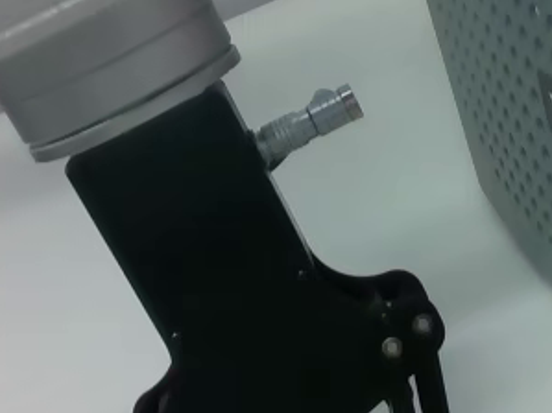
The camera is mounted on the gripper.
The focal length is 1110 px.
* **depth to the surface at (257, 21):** 685mm
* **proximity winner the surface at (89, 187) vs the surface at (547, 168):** The surface at (89, 187)
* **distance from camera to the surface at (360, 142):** 527mm
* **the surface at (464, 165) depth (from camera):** 483mm
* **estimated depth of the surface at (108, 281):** 502mm
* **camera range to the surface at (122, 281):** 498mm
